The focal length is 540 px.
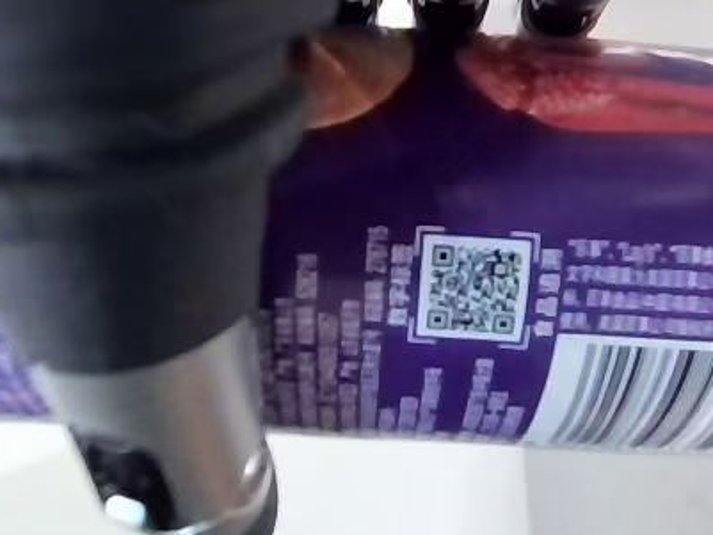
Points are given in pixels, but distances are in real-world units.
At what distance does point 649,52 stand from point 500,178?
1.57 inches

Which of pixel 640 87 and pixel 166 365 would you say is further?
pixel 640 87

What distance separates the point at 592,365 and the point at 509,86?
4.7cm

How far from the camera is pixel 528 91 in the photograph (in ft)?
0.28

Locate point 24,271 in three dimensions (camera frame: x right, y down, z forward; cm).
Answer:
(-3.2, 0.0, 5.2)

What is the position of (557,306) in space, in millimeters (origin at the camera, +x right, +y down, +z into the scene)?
(31, 6, 83)

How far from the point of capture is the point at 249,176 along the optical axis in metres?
0.06

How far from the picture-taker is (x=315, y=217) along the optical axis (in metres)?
0.08

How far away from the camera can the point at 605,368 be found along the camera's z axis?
0.09 meters

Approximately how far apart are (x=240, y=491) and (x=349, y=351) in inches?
0.97

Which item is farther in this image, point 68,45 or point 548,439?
point 548,439

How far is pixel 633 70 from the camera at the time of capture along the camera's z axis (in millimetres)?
89

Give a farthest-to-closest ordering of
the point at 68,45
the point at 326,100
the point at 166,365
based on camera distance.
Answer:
1. the point at 326,100
2. the point at 166,365
3. the point at 68,45

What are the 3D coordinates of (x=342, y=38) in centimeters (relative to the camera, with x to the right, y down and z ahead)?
(-0.2, -3.9, 8.8)

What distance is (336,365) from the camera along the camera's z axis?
0.09 metres

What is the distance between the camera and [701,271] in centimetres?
8.2

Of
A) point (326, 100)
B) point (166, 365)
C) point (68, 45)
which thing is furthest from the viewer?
point (326, 100)

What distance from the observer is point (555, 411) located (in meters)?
0.09

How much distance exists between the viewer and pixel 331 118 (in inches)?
3.22

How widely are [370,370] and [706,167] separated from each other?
0.199 feet

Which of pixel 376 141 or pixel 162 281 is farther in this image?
pixel 376 141

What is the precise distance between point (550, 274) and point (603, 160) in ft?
0.06
